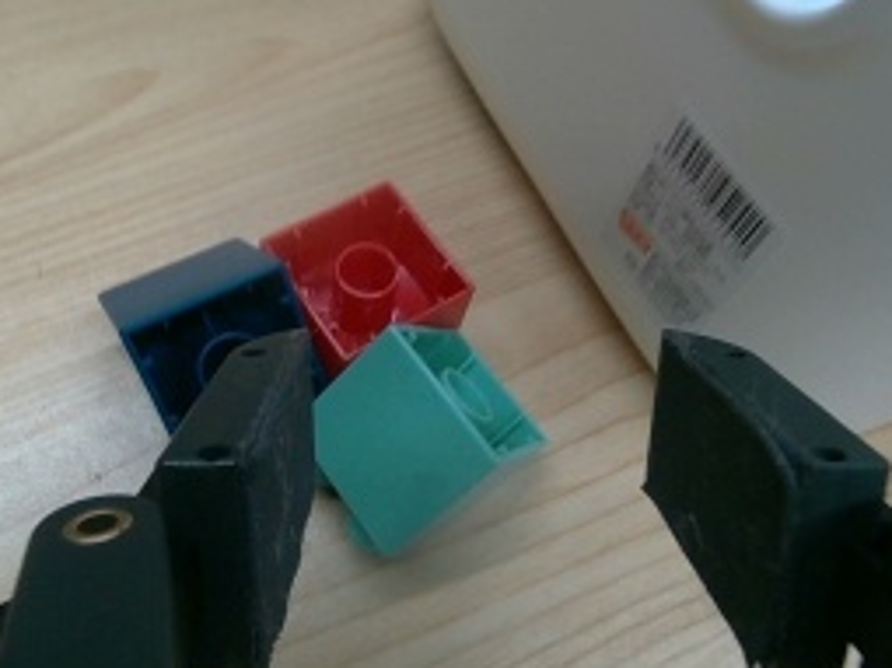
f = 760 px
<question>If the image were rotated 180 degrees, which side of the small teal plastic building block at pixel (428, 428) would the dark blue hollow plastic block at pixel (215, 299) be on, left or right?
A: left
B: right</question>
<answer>B</answer>
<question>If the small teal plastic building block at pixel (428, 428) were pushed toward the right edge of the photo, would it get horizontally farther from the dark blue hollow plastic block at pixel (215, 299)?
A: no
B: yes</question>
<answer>B</answer>
